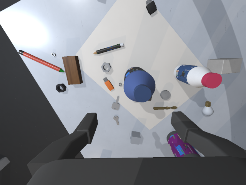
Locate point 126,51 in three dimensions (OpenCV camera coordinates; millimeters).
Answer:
(12, -120, 313)

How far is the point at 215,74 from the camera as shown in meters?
0.202

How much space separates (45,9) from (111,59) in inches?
8.43

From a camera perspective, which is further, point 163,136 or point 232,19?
point 163,136

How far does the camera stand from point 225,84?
335 millimetres

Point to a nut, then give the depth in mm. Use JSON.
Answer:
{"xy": [103, 68], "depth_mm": 319}

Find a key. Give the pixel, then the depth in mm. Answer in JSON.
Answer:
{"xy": [116, 104], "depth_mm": 363}

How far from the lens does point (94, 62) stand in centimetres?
32.5

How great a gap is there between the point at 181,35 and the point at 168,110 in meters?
0.231

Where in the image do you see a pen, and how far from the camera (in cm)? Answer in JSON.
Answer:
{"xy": [109, 48], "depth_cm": 30.2}

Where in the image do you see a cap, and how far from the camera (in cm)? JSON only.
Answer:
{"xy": [165, 95], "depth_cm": 33.8}

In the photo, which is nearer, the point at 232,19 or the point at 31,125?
the point at 232,19

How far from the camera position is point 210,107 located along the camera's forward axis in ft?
1.103

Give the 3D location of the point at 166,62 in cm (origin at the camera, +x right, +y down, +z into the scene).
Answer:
(12.9, -9.0, 31.9)

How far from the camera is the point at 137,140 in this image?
14.77 inches

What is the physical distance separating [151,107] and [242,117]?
314 mm

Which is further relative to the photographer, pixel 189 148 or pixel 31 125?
pixel 31 125

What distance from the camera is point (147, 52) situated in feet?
1.023

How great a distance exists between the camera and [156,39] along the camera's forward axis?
301 millimetres

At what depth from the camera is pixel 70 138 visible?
74 millimetres

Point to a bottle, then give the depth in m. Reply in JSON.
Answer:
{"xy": [136, 80], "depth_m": 0.206}

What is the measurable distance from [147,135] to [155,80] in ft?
0.700

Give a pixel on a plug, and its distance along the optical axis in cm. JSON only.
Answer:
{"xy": [108, 84], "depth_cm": 33.7}
